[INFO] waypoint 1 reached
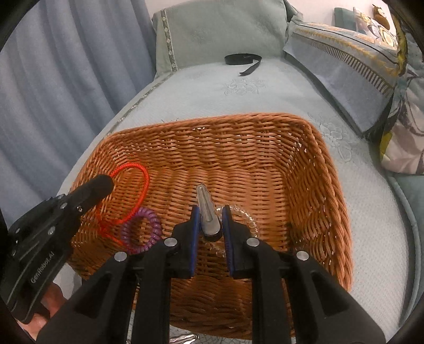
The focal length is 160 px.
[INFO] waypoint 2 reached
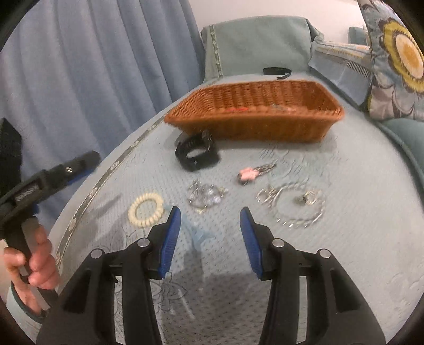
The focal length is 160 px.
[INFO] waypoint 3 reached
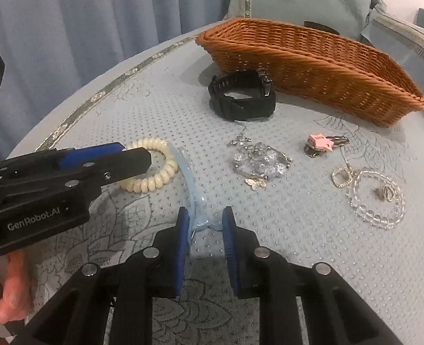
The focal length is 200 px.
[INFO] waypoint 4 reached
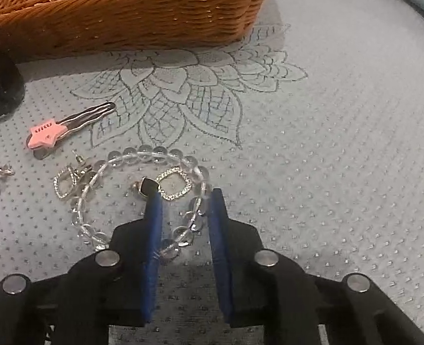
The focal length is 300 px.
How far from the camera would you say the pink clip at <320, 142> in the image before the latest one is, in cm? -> 14.6 centimeters.
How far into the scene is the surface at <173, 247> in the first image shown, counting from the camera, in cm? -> 7.4 centimeters.
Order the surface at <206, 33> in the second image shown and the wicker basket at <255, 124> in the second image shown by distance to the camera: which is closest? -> The wicker basket at <255, 124> in the second image shown.
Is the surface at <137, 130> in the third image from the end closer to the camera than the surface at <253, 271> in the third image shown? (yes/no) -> No.
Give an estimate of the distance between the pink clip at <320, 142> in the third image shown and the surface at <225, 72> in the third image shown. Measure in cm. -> 14.9 centimeters.
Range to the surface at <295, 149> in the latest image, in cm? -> 14.4 centimeters.
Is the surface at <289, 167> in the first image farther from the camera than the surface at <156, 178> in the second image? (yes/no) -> No.
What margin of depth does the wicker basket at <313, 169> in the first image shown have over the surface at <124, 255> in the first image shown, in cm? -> 5.8 centimeters.
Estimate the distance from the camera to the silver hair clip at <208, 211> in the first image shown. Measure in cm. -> 12.2 centimeters.
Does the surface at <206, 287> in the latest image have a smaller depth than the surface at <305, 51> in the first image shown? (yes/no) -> Yes.
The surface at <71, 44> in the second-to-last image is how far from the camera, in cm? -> 33.2 centimeters.
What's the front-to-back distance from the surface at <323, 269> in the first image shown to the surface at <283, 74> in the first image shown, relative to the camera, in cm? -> 40.3 centimeters.
